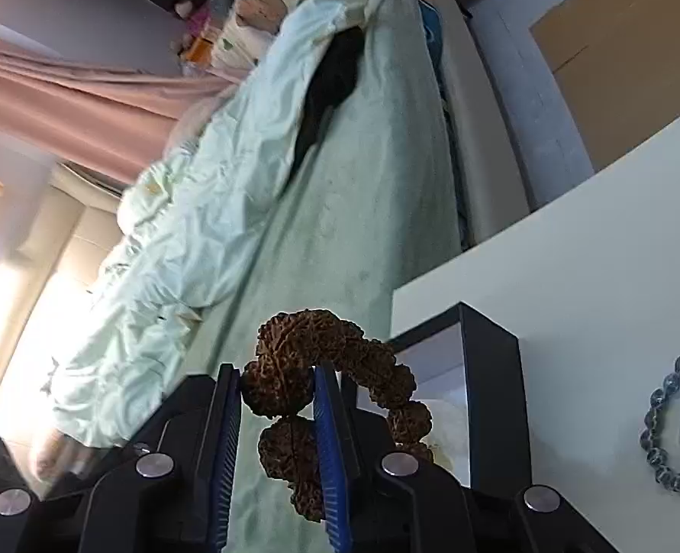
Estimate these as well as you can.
the spot at (211,109) range from camera (cm): 163.0
estimated 3D distance, the spot at (358,4) to the spot at (434,293) (cm): 64.2
estimated depth of the spot at (498,198) (cm): 68.4
the spot at (498,198) to the spot at (372,169) dist (cm): 23.6
camera depth of the spot at (434,293) (cm): 36.5
nearest to cam (the spot at (444,528)|the spot at (358,4)): spot at (444,528)
